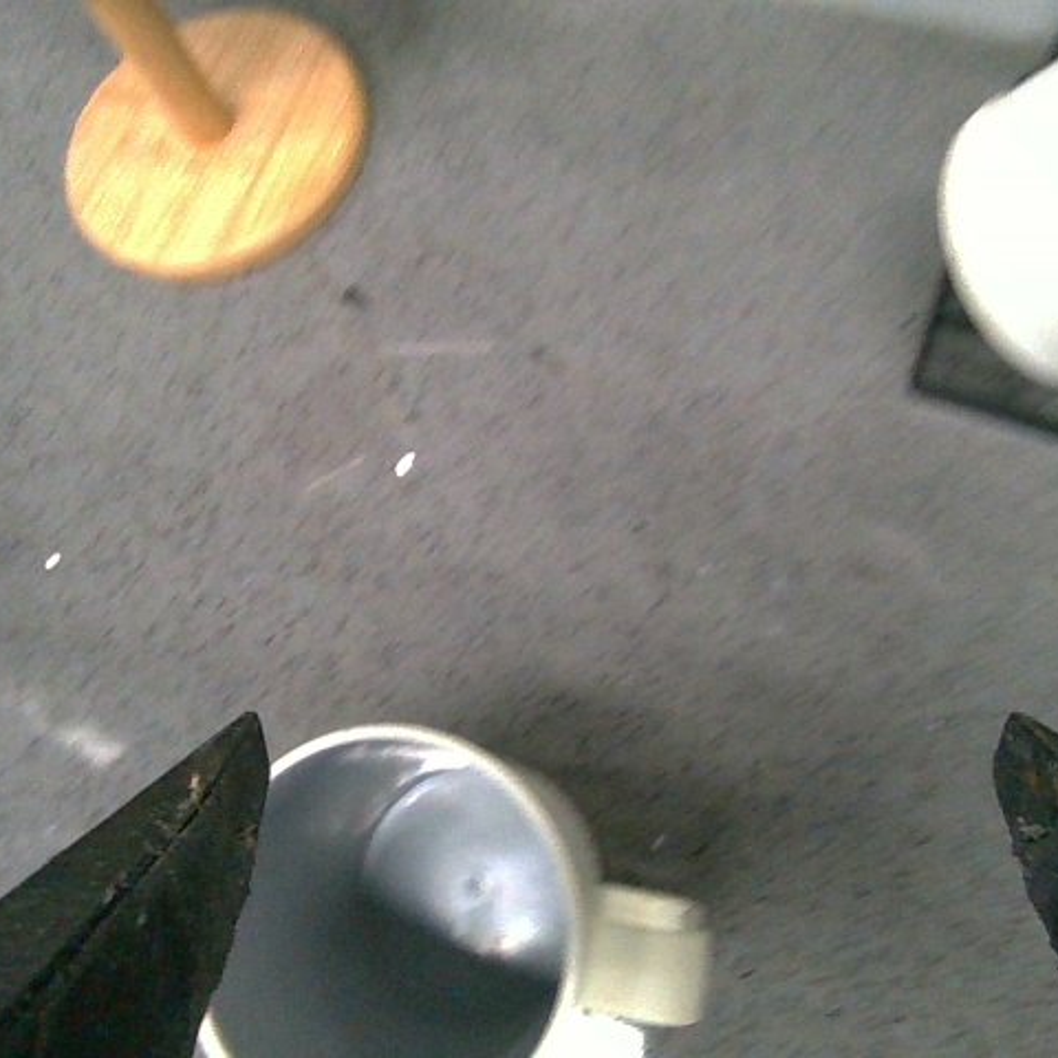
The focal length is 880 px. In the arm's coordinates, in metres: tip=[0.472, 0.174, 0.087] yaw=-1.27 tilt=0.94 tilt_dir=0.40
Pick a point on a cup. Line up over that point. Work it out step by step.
Cup: at (430, 915)
Going straight down, the gripper lands at: (645, 850)
Error right in the image ≈ -0.063 m
Error up in the image ≈ -0.019 m
Image right, in the arm's axes = (cos(yaw), sin(yaw)) = (cos(-1.27), sin(-1.27)) = (0.296, -0.955)
Image up, in the arm's axes = (-sin(yaw), cos(yaw)) = (0.955, 0.296)
Move = error right × image right + error up × image up = -0.063 × (0.296, -0.955) + (-0.019) × (0.955, 0.296) = (-0.037, 0.055) m
New position = tip + move = (0.472, 0.174) + (-0.037, 0.055) = (0.435, 0.229) m
Length of the move = √((-0.037)² + 0.055²) = 0.066 m
Lined up already (within 0.02 m)? 0.066 ≥ 0.02, so no
